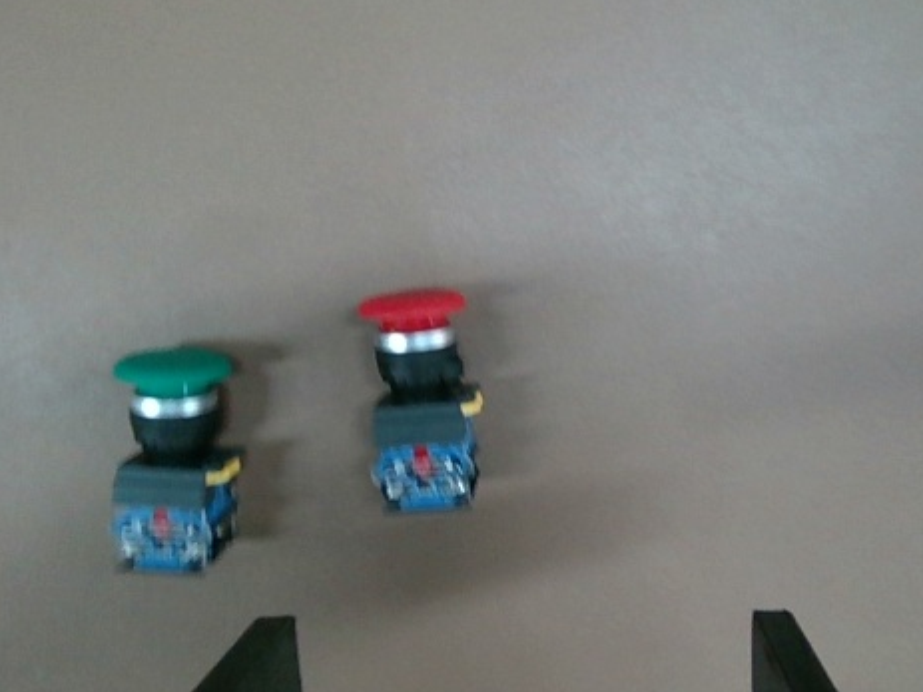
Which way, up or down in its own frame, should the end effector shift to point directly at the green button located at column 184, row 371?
up
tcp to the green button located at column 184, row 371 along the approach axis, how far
11.4 cm
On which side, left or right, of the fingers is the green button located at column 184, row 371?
left
